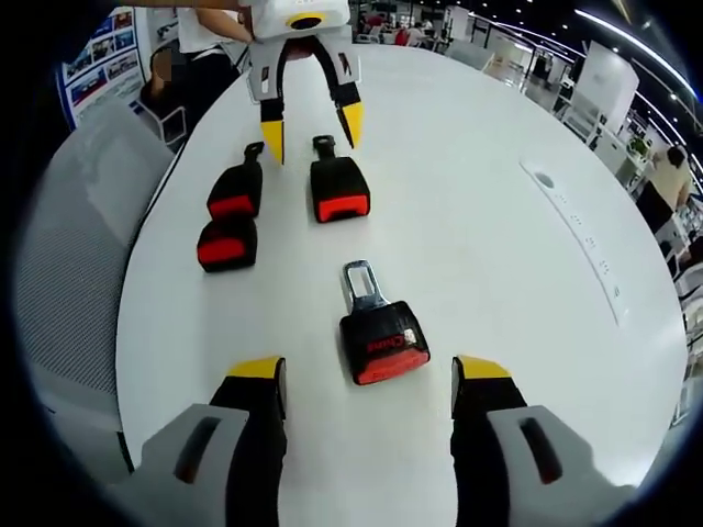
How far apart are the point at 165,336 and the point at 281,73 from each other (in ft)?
0.882

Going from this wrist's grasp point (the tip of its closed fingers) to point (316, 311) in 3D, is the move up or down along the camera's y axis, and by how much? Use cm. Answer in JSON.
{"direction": "up", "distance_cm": 2.5}

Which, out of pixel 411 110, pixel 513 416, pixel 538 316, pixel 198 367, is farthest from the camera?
pixel 411 110

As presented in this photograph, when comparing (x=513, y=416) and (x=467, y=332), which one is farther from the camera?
(x=467, y=332)

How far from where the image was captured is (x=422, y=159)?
0.904 ft

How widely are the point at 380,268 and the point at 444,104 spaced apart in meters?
0.440

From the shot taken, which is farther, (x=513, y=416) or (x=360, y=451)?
(x=360, y=451)

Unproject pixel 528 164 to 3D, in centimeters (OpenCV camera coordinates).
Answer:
(30.2, -17.4, 30.7)

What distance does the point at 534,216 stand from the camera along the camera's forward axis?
23.5cm

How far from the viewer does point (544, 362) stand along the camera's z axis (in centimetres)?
14.4

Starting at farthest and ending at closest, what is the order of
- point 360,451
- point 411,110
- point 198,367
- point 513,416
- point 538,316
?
point 411,110, point 538,316, point 198,367, point 360,451, point 513,416

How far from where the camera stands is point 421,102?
39.6cm

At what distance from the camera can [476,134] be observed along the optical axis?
1.102 feet

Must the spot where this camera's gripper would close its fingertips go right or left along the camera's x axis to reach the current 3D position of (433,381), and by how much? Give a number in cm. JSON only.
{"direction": "right", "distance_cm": 4.8}

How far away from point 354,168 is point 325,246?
80mm

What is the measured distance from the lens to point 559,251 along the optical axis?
20.9 centimetres

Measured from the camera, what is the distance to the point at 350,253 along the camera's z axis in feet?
0.646

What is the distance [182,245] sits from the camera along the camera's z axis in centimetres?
19.7

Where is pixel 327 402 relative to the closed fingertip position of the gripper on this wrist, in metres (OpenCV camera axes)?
(-0.025, 0.033, 0.010)

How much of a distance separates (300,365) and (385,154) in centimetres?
25.8

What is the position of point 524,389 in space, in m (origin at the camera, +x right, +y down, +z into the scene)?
(0.136, 0.105, 0.135)

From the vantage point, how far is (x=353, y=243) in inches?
7.96

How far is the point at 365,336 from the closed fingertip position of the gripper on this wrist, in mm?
19

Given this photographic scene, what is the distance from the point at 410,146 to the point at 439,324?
243 mm

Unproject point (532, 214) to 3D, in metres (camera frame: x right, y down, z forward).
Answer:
(0.224, -0.061, 0.237)

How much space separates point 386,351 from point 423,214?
0.146 m
